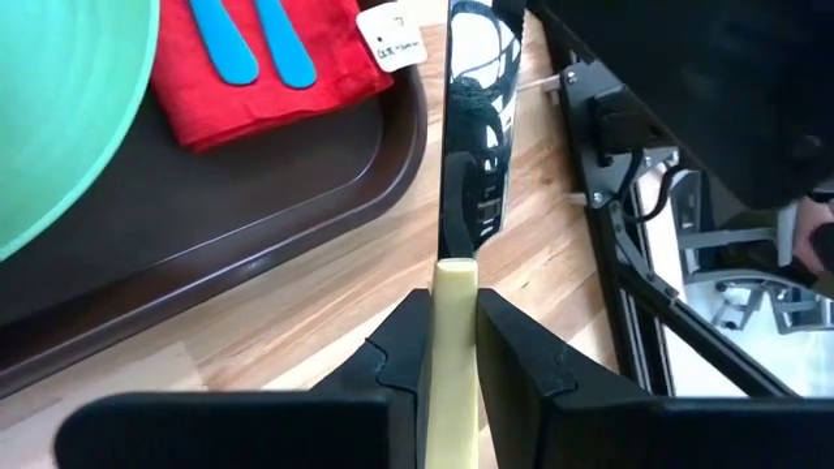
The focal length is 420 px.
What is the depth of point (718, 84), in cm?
8.6
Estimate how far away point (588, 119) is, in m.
0.38
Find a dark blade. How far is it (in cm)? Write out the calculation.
Pixel: (485, 25)
Opposite edges: (443, 126), (511, 131)
Size in the image = √((511 - 443)² + (131 - 126)²) = 68 px
Physical size ≈ 1.7 cm
Depth = focal length × physical size / size in the image = 420 × 1.7 / 68 = 10.5 cm
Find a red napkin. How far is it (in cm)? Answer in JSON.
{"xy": [218, 112], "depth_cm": 19.6}
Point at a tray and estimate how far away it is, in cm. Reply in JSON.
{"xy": [186, 220], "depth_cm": 20.1}
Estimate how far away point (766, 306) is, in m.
2.99
